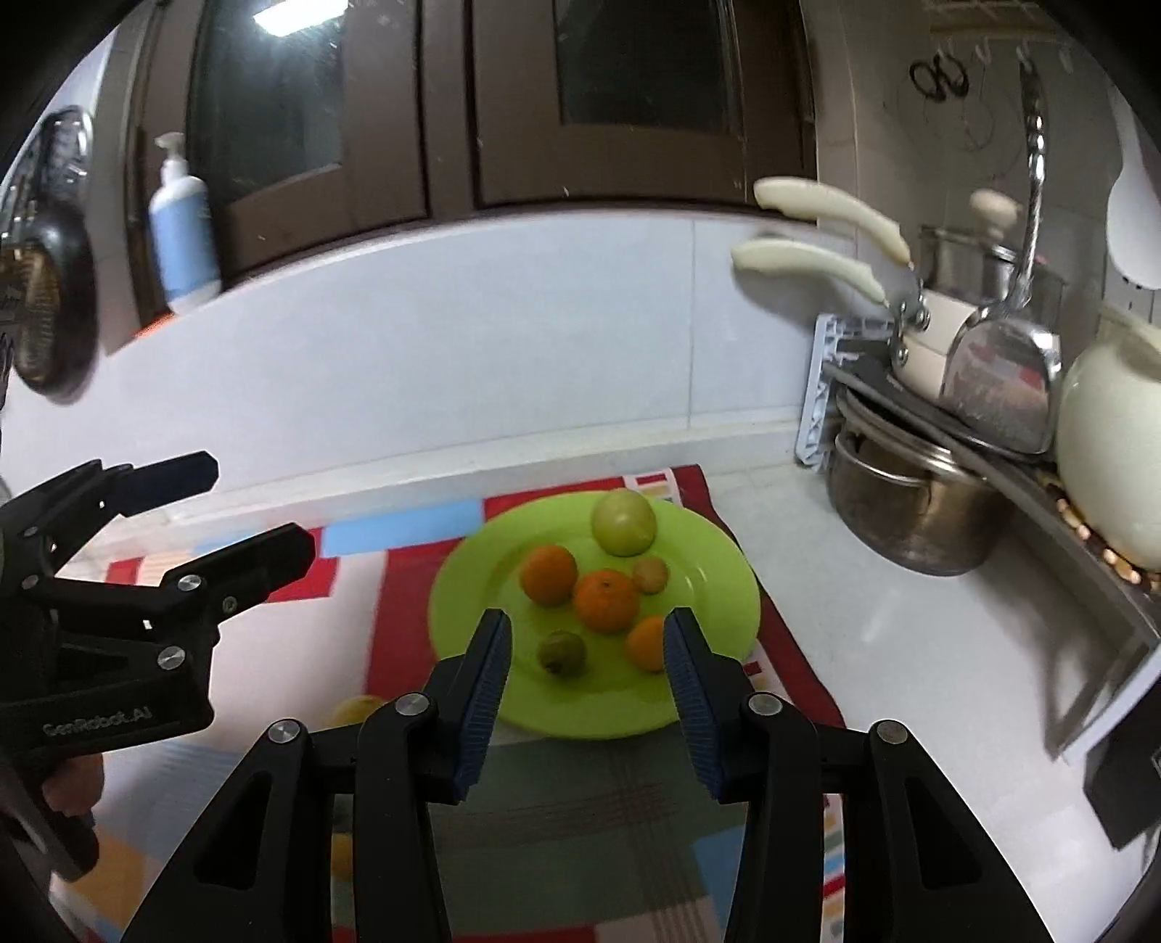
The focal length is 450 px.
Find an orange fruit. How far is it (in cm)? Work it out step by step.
Position in the image: (606, 603)
Opposite edges: (574, 609), (637, 593)
Size in the image = sqrt((637 - 574)^2 + (609 - 593)^2) = 65 px
Real size: about 4.0 cm
Depth = focal length * real size / size in the image = 450 * 4.0 / 65 = 27.7 cm
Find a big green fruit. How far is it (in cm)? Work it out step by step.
Position in the image: (622, 521)
Opposite edges: (623, 488), (623, 556)
Size in the image = 556 - 488 = 68 px
Real size: about 5.0 cm
Depth = focal length * real size / size in the image = 450 * 5.0 / 68 = 33.1 cm
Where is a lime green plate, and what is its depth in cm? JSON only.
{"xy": [614, 698], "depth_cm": 23.1}
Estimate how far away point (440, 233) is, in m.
0.283
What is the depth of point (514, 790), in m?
0.196
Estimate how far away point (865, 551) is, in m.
0.330
